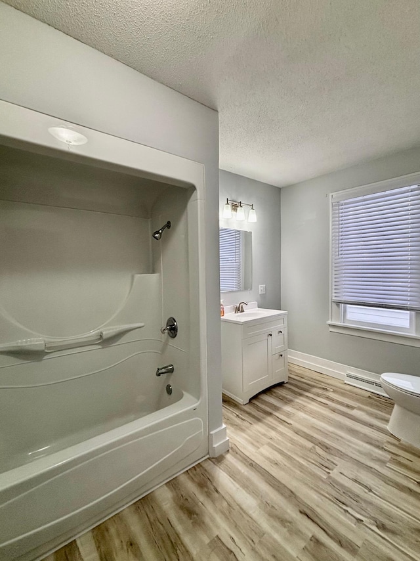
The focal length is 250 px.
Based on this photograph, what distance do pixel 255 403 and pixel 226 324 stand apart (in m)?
0.82

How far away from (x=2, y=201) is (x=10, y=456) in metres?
1.55

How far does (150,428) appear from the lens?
4.54 ft

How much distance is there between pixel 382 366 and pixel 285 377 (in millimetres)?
993

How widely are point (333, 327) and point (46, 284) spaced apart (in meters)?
2.96

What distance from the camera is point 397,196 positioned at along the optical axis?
244 cm

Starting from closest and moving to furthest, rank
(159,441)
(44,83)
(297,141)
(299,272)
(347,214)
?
(44,83), (159,441), (297,141), (347,214), (299,272)

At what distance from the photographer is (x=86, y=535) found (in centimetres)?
121

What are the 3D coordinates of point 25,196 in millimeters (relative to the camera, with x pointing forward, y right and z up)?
(1589, -1193, 542)

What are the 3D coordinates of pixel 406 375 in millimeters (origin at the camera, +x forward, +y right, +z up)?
(2092, 1677, -809)

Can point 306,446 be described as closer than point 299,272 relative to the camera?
Yes

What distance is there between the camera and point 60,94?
115 centimetres

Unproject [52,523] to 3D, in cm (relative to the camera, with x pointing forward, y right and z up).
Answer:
(112, -72, -110)

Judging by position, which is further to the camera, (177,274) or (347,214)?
(347,214)

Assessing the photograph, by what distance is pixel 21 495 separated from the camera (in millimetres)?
1028

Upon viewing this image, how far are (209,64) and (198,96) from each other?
254mm

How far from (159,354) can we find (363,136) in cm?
256

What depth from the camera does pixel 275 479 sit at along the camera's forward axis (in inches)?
60.0

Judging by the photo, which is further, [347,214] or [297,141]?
[347,214]

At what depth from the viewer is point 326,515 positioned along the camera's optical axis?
1296 mm

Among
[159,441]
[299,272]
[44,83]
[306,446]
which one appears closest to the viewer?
[44,83]

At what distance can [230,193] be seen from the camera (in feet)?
9.46

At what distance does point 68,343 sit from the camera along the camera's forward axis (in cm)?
169
